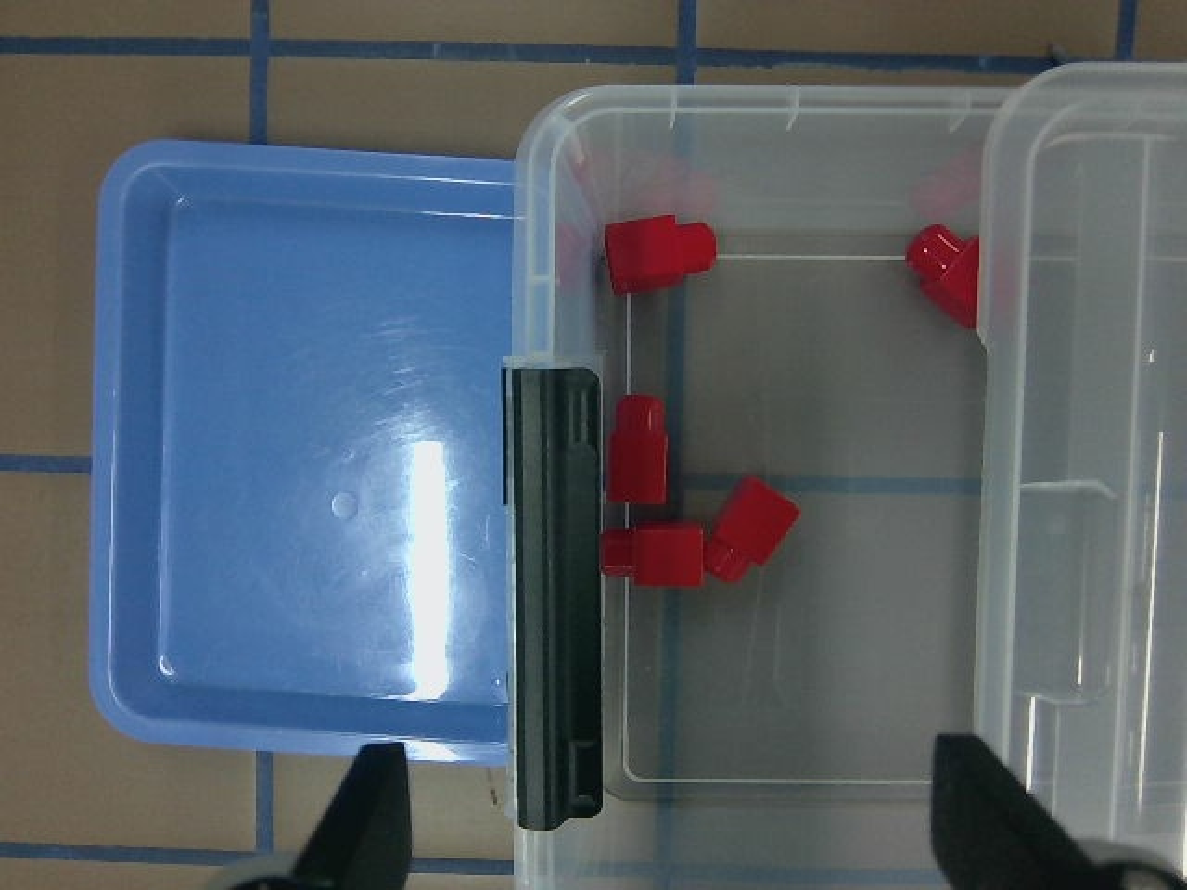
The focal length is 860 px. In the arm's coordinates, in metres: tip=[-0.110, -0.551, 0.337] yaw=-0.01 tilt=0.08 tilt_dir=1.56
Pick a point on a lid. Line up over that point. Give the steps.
Lid: pixel (303, 325)
Where the gripper would land: (626, 537)
Error right in the image ~ -0.178 m
Error up in the image ~ 0.118 m
Image right, in the arm's axes = (cos(yaw), sin(yaw)) = (cos(-0.01), sin(-0.01)) = (1.000, -0.010)
Image up, in the arm's axes = (-sin(yaw), cos(yaw)) = (0.010, 1.000)
Move = error right * image right + error up * image up = -0.178 * (1.000, -0.010) + 0.118 * (0.010, 1.000) = (-0.177, 0.120) m
Goal = tip + move = (-0.110, -0.551) + (-0.177, 0.120) = (-0.287, -0.431) m
Distance to move = sqrt((-0.177)**2 + 0.120**2) = 0.214 m
Lined up before the move (within 0.02 m)? 0.214 >= 0.02, so no
